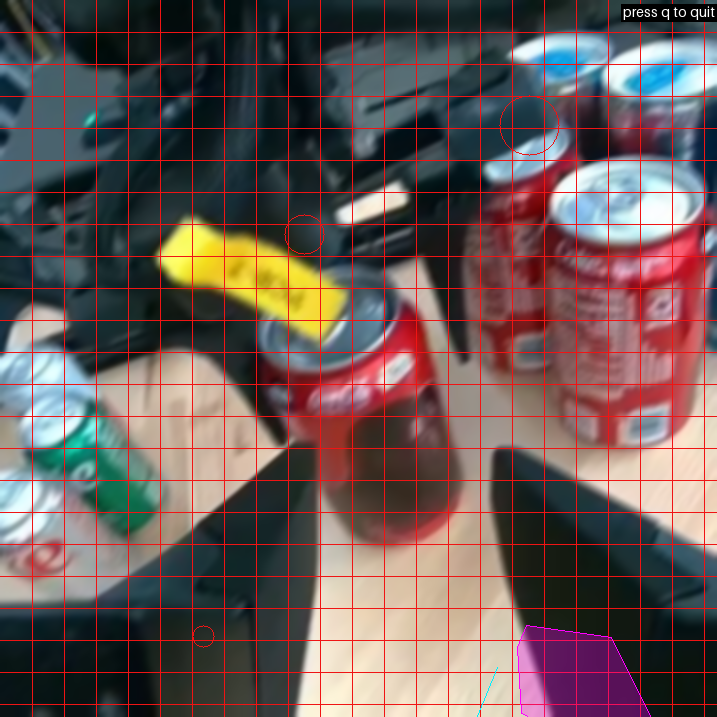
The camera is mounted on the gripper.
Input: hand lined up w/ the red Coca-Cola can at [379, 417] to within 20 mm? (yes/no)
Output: no
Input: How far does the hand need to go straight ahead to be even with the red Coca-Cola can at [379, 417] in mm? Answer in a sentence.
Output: That'd be 116 mm.
